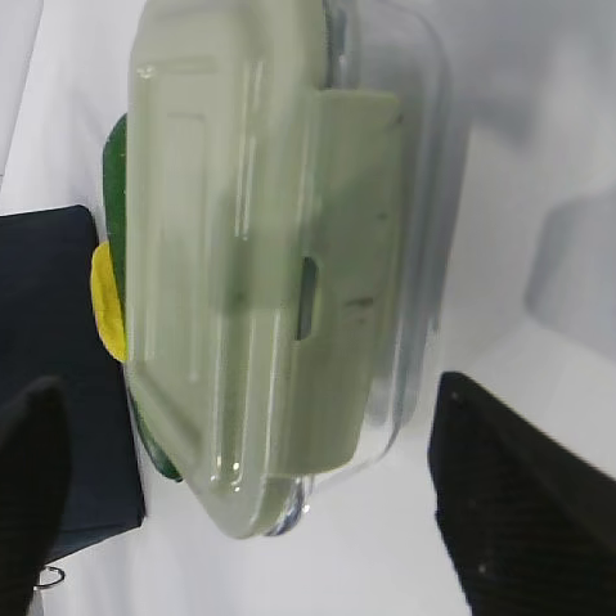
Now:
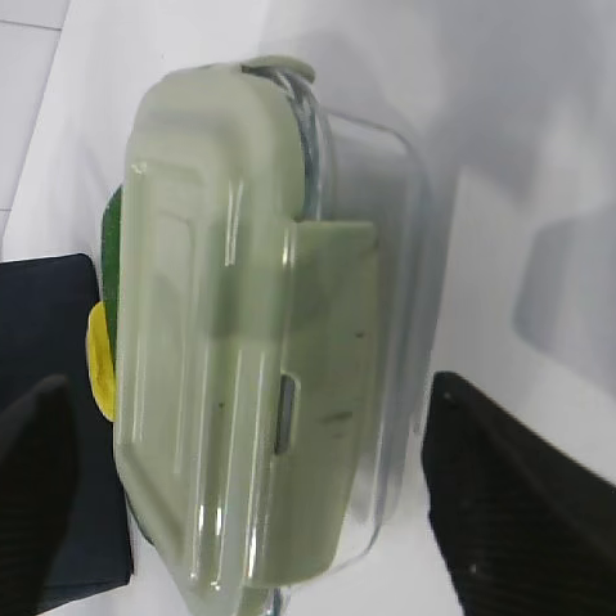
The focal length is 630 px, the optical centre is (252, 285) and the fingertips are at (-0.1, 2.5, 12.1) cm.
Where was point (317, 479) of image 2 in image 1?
[338, 367]
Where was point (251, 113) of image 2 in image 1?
out of view
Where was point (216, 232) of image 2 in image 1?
[232, 119]
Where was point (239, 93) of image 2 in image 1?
out of view
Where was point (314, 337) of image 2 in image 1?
[336, 218]
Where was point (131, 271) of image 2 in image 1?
[139, 185]
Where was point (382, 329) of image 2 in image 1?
[403, 216]
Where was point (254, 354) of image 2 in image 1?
[274, 240]
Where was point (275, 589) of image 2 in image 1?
[297, 485]
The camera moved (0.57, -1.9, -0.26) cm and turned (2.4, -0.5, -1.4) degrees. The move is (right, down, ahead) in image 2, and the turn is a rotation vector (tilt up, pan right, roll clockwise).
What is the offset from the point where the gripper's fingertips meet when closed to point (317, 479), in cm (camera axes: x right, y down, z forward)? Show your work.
Same point in image 1: (338, 367)
Lens distortion: small
Without the rotation = (338, 367) rotated by (-2.4, 0.5, 1.4) degrees = (342, 396)
Shift in y = 396 - 479 = -83 px
Pixels from centre = 396 - 285 = 111 px
Depth = (focal length * move down - pixels from centre * move ahead) / shift = (630 * (-1.9) - 111 * (-0.26)) / (-83) = (-1197 - (-28.86)) / (-83) = -1168.14 / (-83) = 14.1 cm
Right of the camera = (x - centre x) * depth / focal length = (317 - 252) * 14.1 / 630 = 1.5 cm
Down from the camera = (y - centre y) * depth / focal length = (479 - 285) * 14.1 / 630 = 4.3 cm
Offset = (right, down, depth) - fingertips = (1.5, 4.3, 14.1) - (-0.1, 2.5, 12.1) = (1.6, 1.8, 2.0) cm
Between the fingers? no
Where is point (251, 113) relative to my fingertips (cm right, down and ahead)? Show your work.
Same point in image 1: out of view, so can't triangulate
Estimated depth ≈ 13.3 cm
Right of the camera = (x - centre x) * depth / focal length = (251 - 252) * 13.3 / 630 = 0.0 cm
Down from the camera = (y - centre y) * depth / focal length = (113 - 285) * 13.3 / 630 = -3.6 cm
Offset = (right, down, depth) - fingertips = (0.0, -3.6, 13.3) - (-0.1, 2.5, 12.1) = (0.1, -6.1, 1.2) cm
Between the fingers? no
